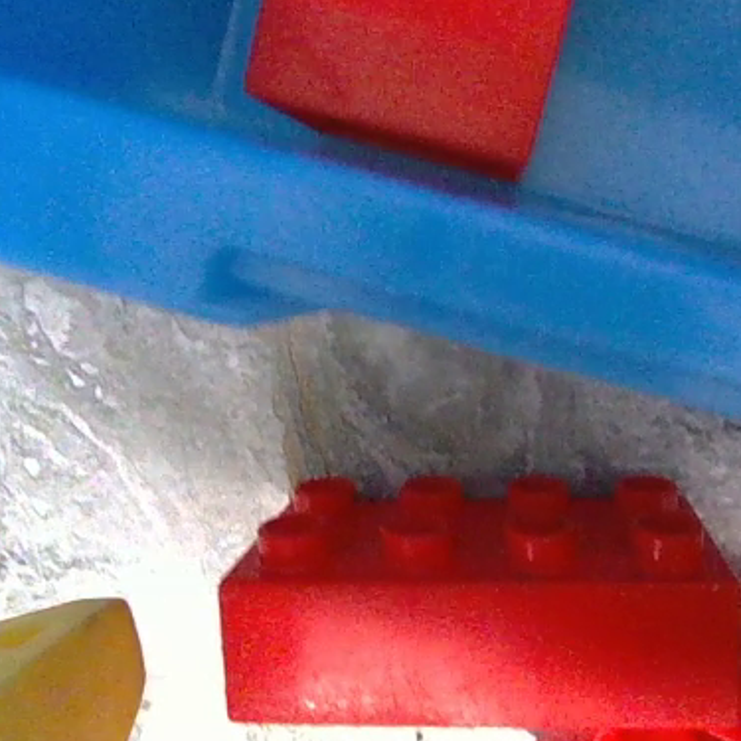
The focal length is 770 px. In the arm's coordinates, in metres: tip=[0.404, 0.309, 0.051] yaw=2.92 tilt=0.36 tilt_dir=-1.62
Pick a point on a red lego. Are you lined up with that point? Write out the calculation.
Red lego: at (481, 629)
Going straight down, the gripper lands at: (491, 632)
Offset right in the image ≈ -0.001 m
Offset up in the image ≈ 0.000 m
Image right, in the arm's axes = (cos(yaw), sin(yaw)) = (cos(2.92), sin(2.92)) = (-0.976, 0.220)
Image up, in the arm's axes = (-sin(yaw), cos(yaw)) = (-0.220, -0.976)
Move = offset right * image right + offset up * image up = -0.001 * (-0.976, 0.220) + 0.000 * (-0.220, -0.976) = (0.001, 0.000) m
Goal = tip + move = (0.404, 0.309) + (0.001, 0.000) = (0.405, 0.309) m
Length of the move = sqrt(0.001^2 + 0.000^2) = 0.001 m
Lined up (within 0.02 m)? 0.001 < 0.02, so yes
